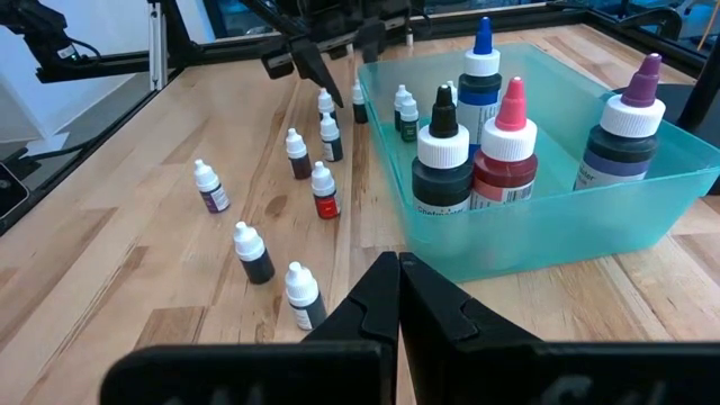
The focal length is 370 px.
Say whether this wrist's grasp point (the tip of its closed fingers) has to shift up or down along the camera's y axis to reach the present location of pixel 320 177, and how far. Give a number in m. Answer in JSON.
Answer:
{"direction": "up", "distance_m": 0.039}

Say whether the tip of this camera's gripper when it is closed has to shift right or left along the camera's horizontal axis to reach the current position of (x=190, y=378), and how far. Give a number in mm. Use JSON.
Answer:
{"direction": "left", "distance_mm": 28}

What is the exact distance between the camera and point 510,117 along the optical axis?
0.19m

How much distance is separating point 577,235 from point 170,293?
0.874ft

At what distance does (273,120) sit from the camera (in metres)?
0.46

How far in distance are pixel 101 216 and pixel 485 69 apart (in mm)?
356

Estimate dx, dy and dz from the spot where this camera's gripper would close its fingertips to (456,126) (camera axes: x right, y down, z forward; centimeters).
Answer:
(3.9, -6.0, 8.7)

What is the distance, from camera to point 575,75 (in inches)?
11.85

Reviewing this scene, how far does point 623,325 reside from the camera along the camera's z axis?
0.20m

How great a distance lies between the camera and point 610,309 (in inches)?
8.23

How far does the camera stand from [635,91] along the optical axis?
7.54 inches

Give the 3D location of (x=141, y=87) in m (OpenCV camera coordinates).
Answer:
(-0.388, -0.204, 0.632)

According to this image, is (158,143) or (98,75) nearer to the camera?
(158,143)

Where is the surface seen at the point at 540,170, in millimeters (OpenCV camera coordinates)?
(152, -30, 317)

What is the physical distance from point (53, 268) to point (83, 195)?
0.11m

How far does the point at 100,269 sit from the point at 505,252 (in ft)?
0.96

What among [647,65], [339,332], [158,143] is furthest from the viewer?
[158,143]

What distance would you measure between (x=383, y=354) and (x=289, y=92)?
0.53 meters

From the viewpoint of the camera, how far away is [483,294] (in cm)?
22.7

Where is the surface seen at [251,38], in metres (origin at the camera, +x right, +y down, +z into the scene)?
(-0.207, -0.304, 0.669)

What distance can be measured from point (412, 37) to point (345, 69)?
5.67 inches

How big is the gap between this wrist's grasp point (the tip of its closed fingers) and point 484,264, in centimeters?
13.2

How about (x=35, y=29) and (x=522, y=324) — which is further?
(x=35, y=29)

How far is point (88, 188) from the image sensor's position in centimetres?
37.4

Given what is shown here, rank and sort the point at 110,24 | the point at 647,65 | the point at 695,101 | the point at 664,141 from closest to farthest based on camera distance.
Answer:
the point at 647,65 → the point at 664,141 → the point at 695,101 → the point at 110,24

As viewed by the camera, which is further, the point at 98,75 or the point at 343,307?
the point at 98,75

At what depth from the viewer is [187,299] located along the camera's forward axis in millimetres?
247
